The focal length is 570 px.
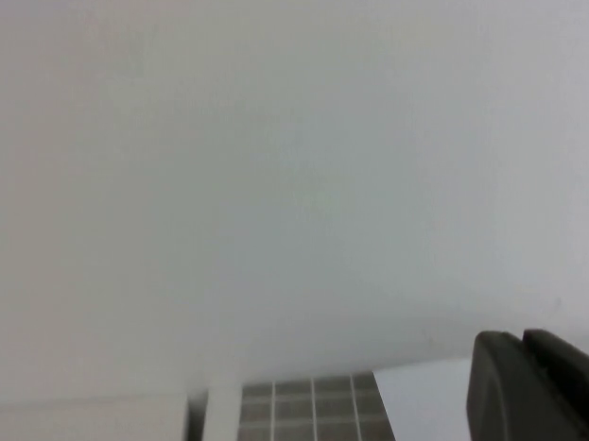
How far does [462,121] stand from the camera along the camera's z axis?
20.39 inches

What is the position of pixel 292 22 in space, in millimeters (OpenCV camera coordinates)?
(-2, -167, 484)

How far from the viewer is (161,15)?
19.08 inches

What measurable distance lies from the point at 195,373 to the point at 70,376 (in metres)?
0.15

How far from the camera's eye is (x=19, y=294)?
0.61 meters

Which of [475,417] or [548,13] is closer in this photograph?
[475,417]

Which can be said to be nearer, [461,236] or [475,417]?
[475,417]

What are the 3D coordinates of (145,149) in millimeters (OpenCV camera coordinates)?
(-140, -67, 537)

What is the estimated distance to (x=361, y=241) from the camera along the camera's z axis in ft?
1.88

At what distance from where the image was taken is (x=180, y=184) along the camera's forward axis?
0.55 m

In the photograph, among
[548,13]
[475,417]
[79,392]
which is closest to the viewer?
[475,417]

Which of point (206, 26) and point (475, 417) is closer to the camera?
point (475, 417)

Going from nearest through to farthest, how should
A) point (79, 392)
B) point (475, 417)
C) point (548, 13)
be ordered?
point (475, 417), point (548, 13), point (79, 392)

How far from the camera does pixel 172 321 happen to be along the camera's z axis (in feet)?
2.05

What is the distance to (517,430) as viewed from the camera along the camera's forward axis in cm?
7.6

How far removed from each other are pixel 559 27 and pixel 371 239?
24.7 cm

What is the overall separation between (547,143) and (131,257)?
0.42 metres

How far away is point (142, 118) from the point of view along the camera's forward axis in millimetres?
524

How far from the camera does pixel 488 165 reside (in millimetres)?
535

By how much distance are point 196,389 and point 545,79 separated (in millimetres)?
492

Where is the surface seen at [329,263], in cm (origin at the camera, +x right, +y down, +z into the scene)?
(3.6, 4.5, 58.7)

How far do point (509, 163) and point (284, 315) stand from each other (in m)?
0.28

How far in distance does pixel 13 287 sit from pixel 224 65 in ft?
1.10
